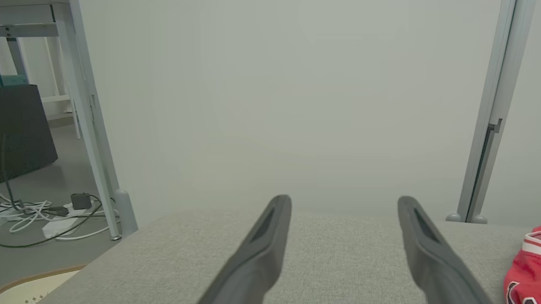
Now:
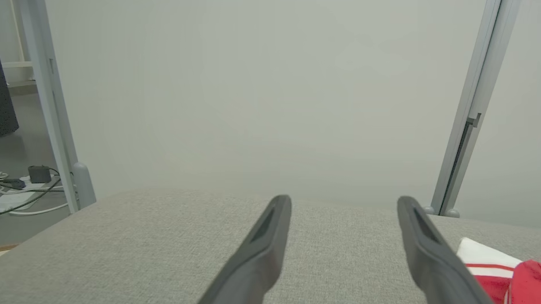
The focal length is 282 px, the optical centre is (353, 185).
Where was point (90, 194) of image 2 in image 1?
[131, 218]
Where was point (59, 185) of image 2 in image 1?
[101, 210]
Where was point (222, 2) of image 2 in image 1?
[249, 33]
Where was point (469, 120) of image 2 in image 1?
[490, 125]
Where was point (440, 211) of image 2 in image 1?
[467, 218]
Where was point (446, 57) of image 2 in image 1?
[464, 67]
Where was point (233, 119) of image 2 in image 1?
[262, 140]
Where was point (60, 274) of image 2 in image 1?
[127, 294]
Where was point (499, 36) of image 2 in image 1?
[515, 43]
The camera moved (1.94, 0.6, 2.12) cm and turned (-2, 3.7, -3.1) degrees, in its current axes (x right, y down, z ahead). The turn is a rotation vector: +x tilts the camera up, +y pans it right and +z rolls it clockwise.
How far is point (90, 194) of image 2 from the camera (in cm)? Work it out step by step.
Match in image 1: (131, 218)
Lens distortion: too large to triangulate
Depth by eye ≈ 77.3 cm
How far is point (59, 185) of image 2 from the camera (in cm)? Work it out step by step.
Match in image 1: (101, 210)
Lens distortion: too large to triangulate
Depth by eye ≈ 102.0 cm
